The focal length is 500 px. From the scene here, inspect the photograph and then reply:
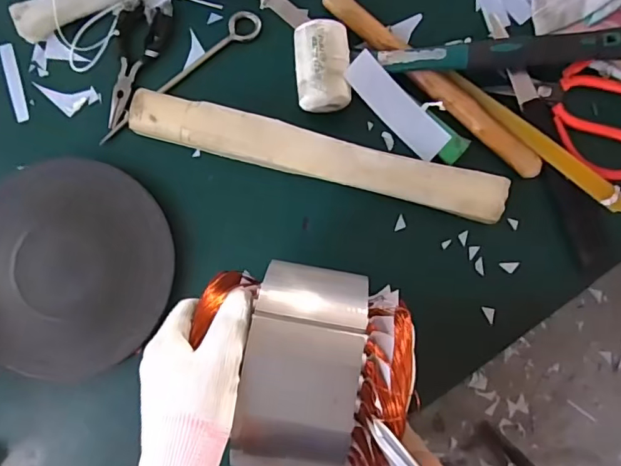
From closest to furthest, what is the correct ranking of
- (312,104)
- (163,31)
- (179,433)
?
(179,433)
(312,104)
(163,31)

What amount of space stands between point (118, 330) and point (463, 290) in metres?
0.310

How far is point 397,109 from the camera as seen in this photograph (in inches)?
17.30

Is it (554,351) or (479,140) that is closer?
(479,140)

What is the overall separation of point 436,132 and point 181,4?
10.71 inches

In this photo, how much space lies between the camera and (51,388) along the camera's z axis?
44.9 centimetres

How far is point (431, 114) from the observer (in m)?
0.443

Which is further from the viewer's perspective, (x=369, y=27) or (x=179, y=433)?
(x=369, y=27)

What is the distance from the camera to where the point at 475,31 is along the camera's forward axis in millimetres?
463

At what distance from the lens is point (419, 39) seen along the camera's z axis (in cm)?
47.1

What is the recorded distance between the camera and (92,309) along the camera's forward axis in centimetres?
44.0

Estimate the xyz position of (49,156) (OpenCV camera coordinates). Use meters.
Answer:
(-0.244, -0.071, 0.461)

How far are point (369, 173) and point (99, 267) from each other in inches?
10.01

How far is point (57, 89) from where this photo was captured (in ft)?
1.563

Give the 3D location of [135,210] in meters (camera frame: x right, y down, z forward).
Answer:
(-0.159, -0.021, 0.449)

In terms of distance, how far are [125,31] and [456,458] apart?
43.10 inches

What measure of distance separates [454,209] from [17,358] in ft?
1.346

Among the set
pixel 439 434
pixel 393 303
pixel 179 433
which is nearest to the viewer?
pixel 179 433

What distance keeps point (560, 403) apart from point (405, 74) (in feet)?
3.197

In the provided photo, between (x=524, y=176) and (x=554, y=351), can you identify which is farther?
(x=554, y=351)

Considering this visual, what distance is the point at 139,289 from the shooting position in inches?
17.28

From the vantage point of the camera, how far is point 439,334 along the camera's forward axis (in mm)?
452

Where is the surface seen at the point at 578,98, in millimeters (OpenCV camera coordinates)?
(240, -121, 448)
